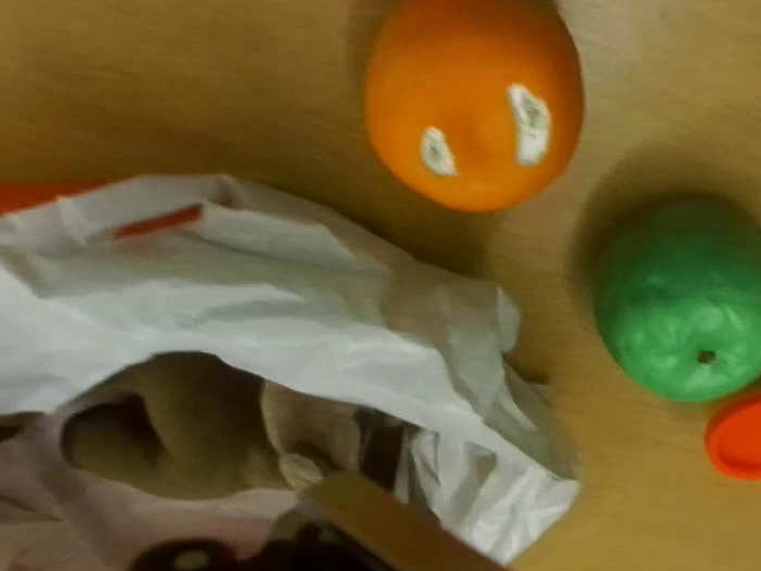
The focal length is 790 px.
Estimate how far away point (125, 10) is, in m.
0.285
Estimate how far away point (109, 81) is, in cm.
30.3
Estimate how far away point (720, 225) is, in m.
0.306
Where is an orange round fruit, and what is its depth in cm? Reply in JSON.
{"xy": [475, 83], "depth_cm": 24.7}
